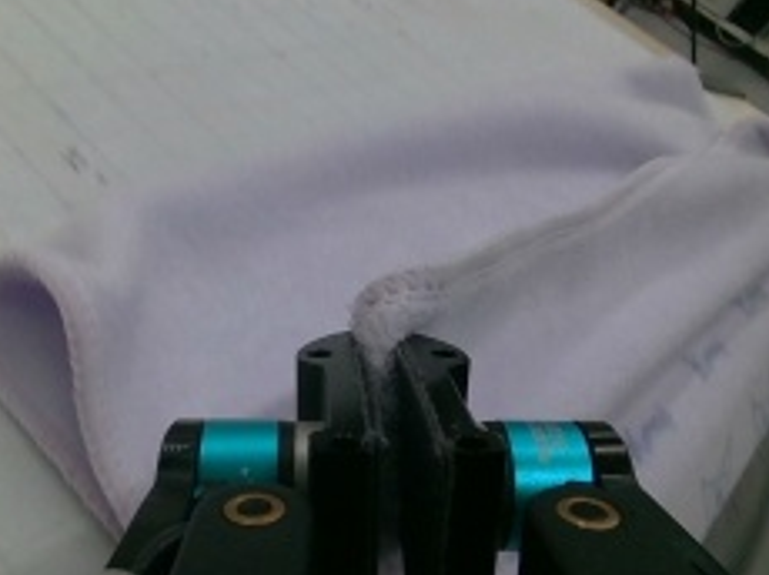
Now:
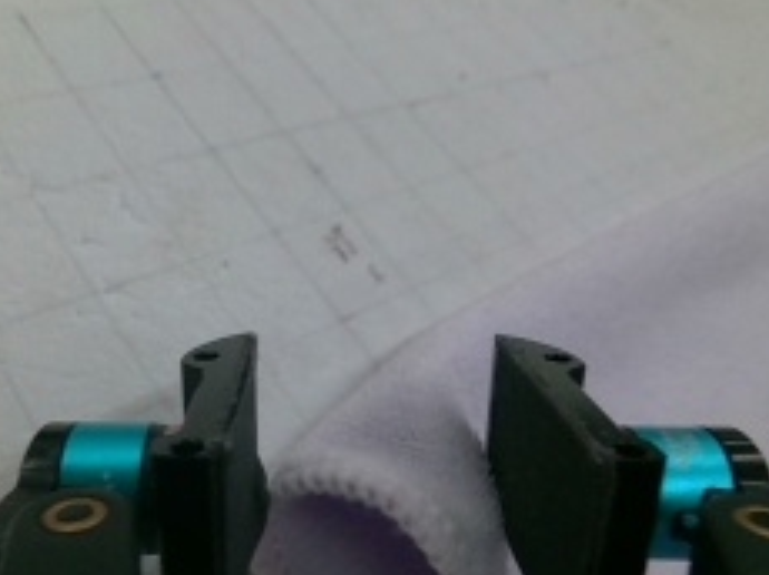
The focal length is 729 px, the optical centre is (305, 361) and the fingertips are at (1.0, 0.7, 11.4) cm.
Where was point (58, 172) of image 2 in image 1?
out of view
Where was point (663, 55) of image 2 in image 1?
[398, 42]
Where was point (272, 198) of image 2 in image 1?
[19, 130]
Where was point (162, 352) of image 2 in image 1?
out of view
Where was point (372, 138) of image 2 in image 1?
[114, 93]
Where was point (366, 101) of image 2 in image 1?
[113, 69]
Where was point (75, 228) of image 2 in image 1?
out of view
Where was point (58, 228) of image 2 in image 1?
out of view
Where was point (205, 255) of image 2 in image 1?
out of view
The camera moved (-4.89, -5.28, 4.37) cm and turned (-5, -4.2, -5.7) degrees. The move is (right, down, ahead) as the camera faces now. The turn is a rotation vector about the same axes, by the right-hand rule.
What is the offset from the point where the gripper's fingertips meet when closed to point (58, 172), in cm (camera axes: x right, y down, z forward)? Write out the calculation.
In image 1: out of view, so can't triangulate
Estimated depth: about 13.6 cm
Right of the camera = (x - centre x) * depth / focal length = (58 - 305) * 13.6 / 729 = -4.6 cm
Down from the camera = (y - centre y) * depth / focal length = (172 - 361) * 13.6 / 729 = -3.5 cm
From the fingertips = (right, down, depth) - fingertips = (-4.6, -3.5, 13.6) - (1.0, 0.7, 11.4) = (-5.6, -4.2, 2.2) cm
Between the fingers? no
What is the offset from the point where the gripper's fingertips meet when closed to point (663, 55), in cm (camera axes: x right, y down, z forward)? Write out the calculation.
In image 1: (398, 42)
Lens distortion: small
Without the rotation = (398, 42) rotated by (5, 4.2, 5.7) degrees = (495, -28)
Parallax in x = 495 - 663 = -168 px
Pixels from centre = 495 - 305 = 190 px
Depth = (focal length * move right - pixels from centre * move ahead) / parallax = (729 * (-4.89) - 190 * 4.37) / (-168) = (-3564.81 - 830.3) / (-168) = -4395.11 / (-168) = 26.2 cm
Right of the camera: about 13.0 cm
Down from the camera: about -11.1 cm
From the fingertips = (right, down, depth) - fingertips = (13.0, -11.1, 26.2) - (1.0, 0.7, 11.4) = (12.0, -11.8, 14.8) cm
Between the fingers? no
